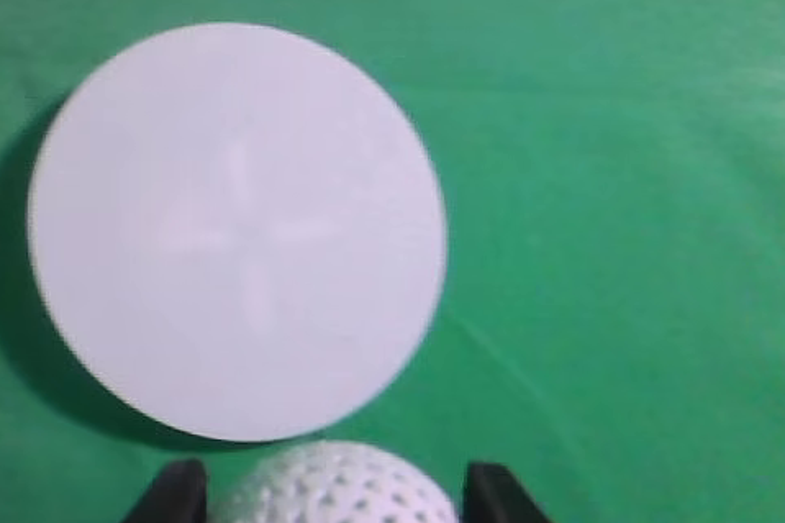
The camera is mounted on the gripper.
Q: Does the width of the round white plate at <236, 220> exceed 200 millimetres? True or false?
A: false
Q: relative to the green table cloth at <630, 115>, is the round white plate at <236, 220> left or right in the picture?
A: left
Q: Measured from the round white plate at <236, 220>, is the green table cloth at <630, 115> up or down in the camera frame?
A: up
